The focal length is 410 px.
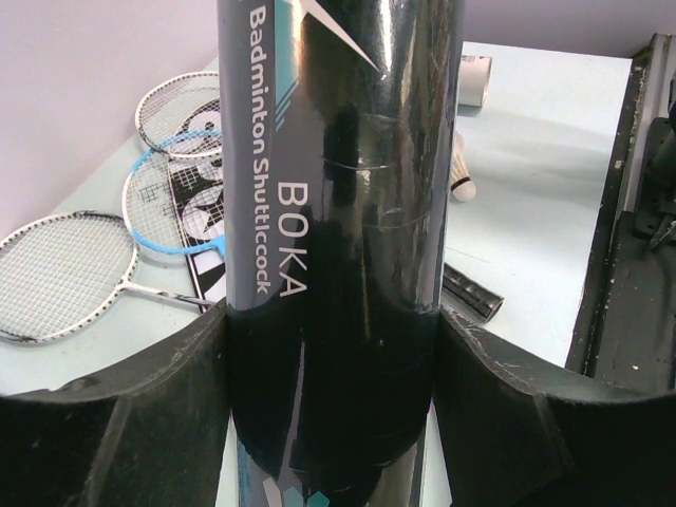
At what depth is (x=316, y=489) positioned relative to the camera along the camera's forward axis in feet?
0.36

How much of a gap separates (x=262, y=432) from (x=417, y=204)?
0.07m

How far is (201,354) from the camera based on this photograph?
9.6 centimetres

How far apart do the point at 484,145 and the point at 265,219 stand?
0.52m

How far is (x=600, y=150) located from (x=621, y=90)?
0.444 feet

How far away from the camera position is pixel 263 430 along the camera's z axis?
4.42 inches

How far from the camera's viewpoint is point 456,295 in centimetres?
41.6

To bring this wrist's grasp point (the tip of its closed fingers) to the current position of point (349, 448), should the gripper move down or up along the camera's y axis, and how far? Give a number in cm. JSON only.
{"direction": "down", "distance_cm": 3.2}

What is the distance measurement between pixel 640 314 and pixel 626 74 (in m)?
0.41

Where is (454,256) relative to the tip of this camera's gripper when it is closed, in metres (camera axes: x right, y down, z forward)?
(0.128, -0.018, 0.313)

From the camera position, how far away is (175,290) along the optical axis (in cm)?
48.5

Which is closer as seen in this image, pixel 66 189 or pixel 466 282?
pixel 466 282

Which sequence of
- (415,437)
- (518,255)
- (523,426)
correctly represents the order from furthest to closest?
(518,255), (415,437), (523,426)

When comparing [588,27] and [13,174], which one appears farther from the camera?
[588,27]

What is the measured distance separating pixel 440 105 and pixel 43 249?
63.1 centimetres

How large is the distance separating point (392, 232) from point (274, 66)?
1.79 inches

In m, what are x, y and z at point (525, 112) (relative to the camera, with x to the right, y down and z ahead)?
(0.260, -0.204, 0.579)

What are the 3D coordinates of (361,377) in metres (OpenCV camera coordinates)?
(0.005, 0.030, 0.103)

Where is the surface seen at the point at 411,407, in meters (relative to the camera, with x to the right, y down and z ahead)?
(0.019, 0.041, 0.112)

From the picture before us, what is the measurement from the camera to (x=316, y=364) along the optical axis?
0.10 meters

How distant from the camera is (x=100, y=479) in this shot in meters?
0.06

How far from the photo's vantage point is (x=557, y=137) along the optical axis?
1.784 ft

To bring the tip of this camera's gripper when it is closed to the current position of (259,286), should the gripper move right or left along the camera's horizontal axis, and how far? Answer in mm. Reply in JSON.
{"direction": "left", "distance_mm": 19}

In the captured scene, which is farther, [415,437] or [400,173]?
[415,437]

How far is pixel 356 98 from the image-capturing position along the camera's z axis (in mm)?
89

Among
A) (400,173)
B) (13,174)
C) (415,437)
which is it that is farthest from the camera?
(13,174)

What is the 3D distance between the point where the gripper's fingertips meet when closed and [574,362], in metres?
0.33
